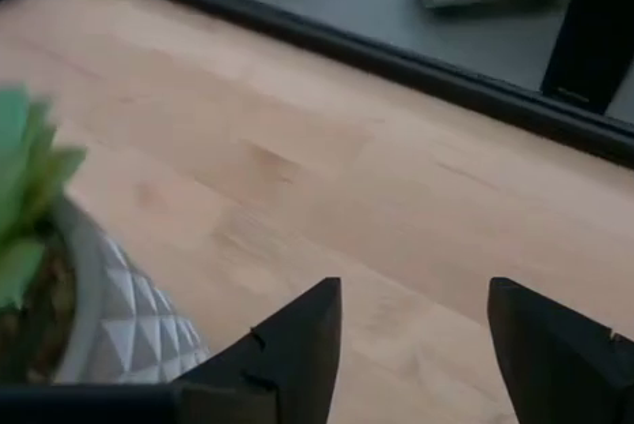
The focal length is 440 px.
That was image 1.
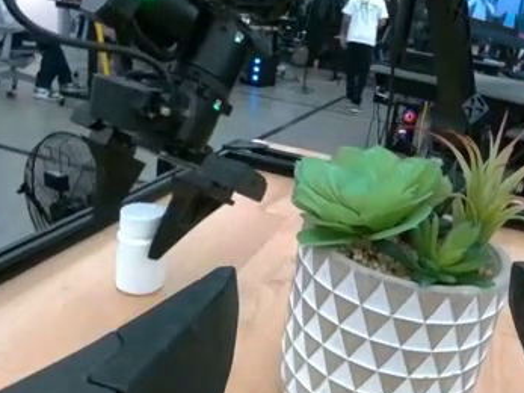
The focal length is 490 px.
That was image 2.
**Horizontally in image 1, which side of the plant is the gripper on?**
right

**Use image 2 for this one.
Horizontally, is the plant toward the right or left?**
right

